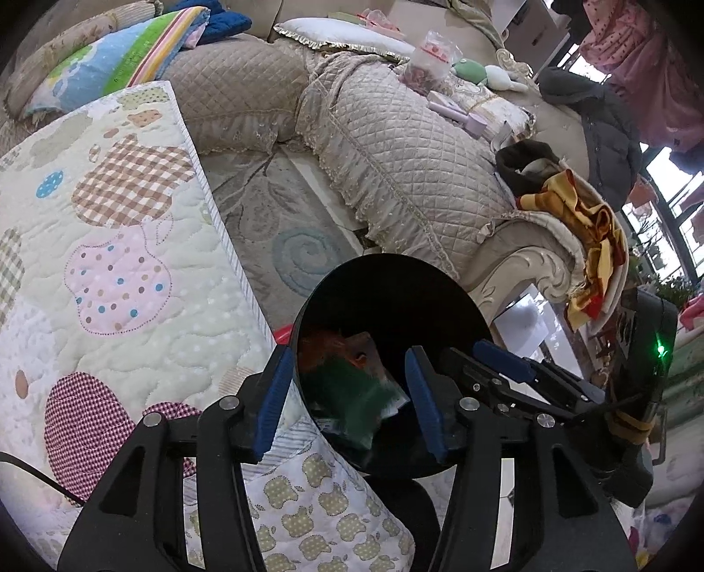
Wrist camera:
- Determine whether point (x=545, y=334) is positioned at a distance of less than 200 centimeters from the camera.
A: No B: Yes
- B
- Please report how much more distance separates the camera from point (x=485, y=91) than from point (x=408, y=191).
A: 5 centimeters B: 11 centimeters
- B
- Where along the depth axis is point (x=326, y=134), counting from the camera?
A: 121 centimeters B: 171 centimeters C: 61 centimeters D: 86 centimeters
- D
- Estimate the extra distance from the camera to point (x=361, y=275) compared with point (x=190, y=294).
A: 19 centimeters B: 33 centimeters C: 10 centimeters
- C
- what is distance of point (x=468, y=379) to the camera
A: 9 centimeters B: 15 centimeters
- B
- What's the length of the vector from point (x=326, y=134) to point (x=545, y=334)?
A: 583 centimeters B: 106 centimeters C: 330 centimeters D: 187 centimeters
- B
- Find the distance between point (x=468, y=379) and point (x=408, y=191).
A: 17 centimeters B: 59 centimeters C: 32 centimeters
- B
